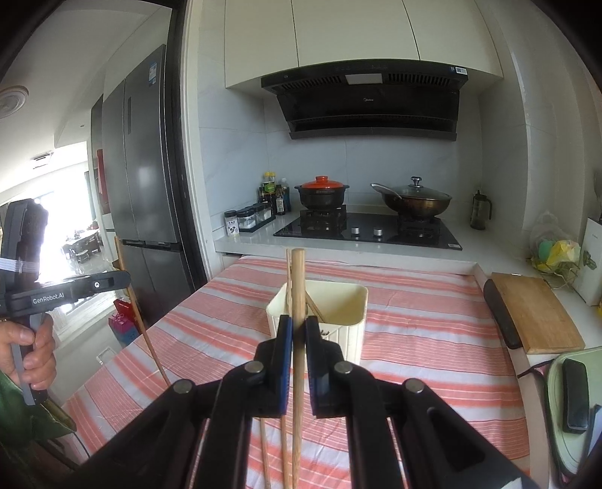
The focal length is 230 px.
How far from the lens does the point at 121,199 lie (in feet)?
3.663

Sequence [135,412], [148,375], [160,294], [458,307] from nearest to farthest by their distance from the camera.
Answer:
[135,412]
[148,375]
[458,307]
[160,294]

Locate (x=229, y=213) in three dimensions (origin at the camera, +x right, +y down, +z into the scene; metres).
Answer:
(-0.293, -0.204, 0.966)

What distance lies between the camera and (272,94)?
1084 millimetres

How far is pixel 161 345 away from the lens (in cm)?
46.0

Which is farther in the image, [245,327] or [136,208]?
[136,208]

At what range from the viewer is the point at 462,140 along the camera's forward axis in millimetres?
867

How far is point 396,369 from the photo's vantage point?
365mm

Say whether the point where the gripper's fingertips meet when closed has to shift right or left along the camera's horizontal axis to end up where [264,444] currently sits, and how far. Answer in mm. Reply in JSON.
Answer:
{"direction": "left", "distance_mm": 49}

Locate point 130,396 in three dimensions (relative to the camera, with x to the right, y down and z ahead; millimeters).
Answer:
(-333, 272, 312)

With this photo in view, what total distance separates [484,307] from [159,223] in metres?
1.363

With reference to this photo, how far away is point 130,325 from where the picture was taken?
4.623 feet

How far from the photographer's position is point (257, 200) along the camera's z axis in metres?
1.272

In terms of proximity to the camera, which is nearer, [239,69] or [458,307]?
[458,307]

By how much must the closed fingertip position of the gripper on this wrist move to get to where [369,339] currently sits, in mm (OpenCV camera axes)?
(152, 130, 323)

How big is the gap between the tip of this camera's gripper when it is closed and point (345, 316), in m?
0.342

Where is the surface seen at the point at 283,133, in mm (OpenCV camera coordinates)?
(-81, -758, 1234)

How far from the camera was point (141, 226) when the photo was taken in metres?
1.102

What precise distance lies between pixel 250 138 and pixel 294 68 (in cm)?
49.4

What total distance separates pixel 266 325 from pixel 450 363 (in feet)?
1.355

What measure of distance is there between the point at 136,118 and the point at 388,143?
1.353 m

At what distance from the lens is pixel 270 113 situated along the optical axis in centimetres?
120.5

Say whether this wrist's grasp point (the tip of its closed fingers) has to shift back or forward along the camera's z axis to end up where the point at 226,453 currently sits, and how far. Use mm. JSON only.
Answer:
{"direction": "back", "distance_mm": 91}

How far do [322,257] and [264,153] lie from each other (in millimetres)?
845

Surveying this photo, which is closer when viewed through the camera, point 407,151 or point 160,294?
point 407,151

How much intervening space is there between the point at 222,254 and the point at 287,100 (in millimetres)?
819

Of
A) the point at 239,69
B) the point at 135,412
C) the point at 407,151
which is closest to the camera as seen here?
the point at 135,412
